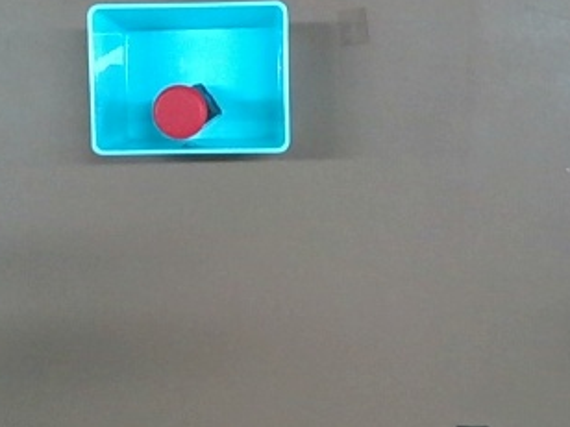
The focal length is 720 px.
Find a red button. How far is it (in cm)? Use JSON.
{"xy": [182, 108], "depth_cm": 50.8}
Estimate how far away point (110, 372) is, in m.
0.601
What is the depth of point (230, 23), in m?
0.559
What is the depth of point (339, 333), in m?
0.596
